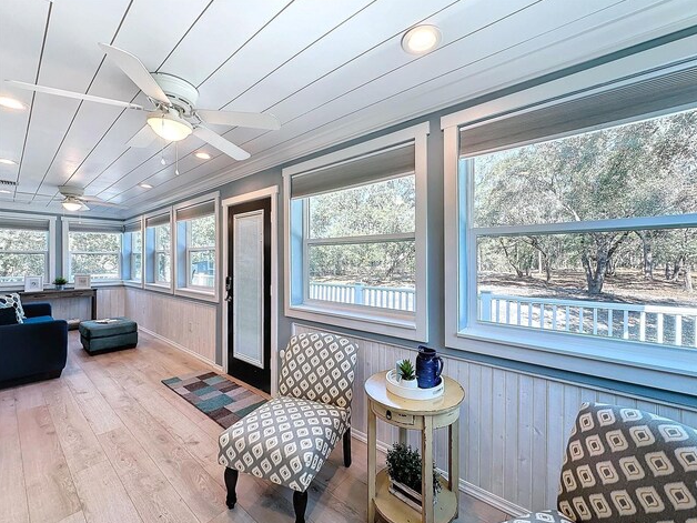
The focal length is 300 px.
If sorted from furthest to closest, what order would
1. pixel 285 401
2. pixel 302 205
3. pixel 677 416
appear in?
pixel 302 205 > pixel 285 401 > pixel 677 416

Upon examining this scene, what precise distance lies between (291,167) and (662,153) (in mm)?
2400

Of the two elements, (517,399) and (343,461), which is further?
(343,461)

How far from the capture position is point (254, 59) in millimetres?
1492

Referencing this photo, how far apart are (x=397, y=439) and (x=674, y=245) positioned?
1829mm

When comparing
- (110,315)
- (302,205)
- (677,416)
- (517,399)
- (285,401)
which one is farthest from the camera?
(110,315)

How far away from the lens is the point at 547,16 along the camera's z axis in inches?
48.3

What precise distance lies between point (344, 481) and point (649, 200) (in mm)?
2201

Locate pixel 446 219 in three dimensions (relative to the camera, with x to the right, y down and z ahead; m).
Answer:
(0.58, -0.25, 1.78)

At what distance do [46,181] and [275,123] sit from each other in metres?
4.18

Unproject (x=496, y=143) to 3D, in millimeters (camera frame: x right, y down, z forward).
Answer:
(812, -645, 1650)

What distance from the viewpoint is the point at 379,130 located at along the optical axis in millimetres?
2142

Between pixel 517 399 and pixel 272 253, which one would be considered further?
pixel 272 253

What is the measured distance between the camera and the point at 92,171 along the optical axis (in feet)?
11.3

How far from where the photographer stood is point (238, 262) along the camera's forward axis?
3418 mm

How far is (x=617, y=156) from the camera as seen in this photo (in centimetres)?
142

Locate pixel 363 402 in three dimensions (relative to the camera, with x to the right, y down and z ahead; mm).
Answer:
(112, 1049, 2242)

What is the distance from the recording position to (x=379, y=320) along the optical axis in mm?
2158

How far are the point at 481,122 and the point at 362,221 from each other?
3.55ft

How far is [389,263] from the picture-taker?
2.29 m

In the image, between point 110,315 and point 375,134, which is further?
point 110,315

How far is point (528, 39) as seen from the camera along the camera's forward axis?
1.36 m

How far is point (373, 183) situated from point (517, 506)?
209cm
